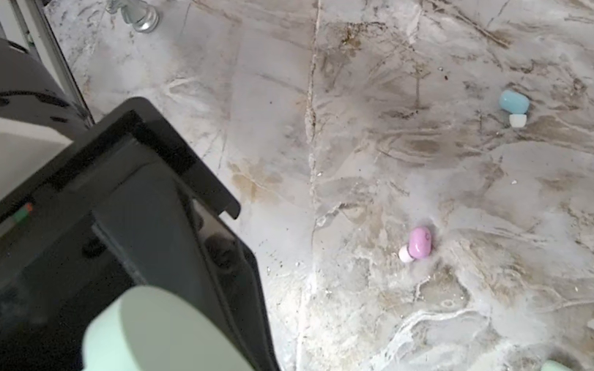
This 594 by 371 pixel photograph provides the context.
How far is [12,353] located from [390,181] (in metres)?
0.268

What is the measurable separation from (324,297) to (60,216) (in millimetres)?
261

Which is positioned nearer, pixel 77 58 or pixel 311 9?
pixel 311 9

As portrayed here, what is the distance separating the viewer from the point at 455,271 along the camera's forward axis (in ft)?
1.113

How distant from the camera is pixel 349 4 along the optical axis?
0.426 m

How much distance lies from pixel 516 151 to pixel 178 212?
0.268 metres

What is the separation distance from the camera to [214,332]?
0.396 ft

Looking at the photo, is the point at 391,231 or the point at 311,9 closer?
the point at 391,231

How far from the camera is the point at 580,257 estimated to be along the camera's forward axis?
0.983 ft

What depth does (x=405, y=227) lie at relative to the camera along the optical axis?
1.189ft

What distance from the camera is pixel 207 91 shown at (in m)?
0.484

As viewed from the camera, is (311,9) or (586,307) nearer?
(586,307)

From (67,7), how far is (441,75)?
45.9cm

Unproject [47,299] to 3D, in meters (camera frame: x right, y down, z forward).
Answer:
(-0.065, 0.028, 0.154)

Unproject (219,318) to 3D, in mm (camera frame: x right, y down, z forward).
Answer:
(-18, 31, 136)

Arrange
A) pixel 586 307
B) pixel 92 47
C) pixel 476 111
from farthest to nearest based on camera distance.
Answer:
pixel 92 47 → pixel 476 111 → pixel 586 307

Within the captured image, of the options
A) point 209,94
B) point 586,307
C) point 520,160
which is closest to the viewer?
point 586,307

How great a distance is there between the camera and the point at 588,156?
1.005 feet

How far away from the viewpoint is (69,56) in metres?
0.590

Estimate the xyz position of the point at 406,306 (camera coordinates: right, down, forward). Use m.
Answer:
(0.080, 0.079, 0.352)

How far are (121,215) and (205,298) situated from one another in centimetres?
3.1

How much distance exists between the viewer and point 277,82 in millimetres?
446

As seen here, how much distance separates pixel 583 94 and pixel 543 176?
2.51 inches
